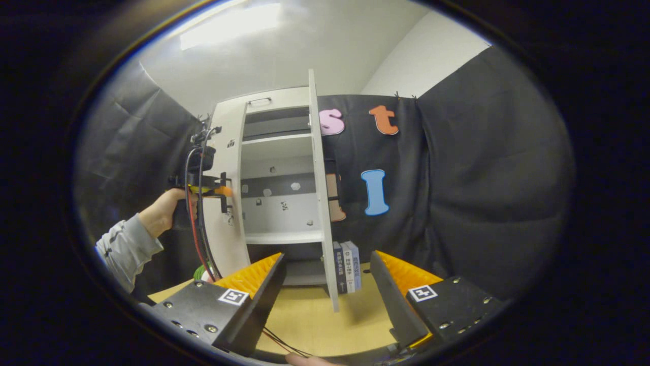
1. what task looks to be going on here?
Someone seems to be using hand-held grippers to open or reach into a cabinet.
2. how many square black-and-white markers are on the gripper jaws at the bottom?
There are two, one on each side.
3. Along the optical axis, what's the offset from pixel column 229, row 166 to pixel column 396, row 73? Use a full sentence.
The difference in camera distance, pixel column 396, row 73 minus pixel column 229, row 166, is 70.4 cm.
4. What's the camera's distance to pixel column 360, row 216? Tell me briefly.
The scene depth at pixel column 360, row 216 is 90.5 cm.
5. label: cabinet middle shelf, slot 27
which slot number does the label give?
Slot 27
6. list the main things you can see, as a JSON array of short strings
["white cabinet", "open cabinet door", "black curtain", "letter cutouts", "boxes or books", "gripper jaws", "person's hand", "cables", "ceiling light", "wooden tabletop"]
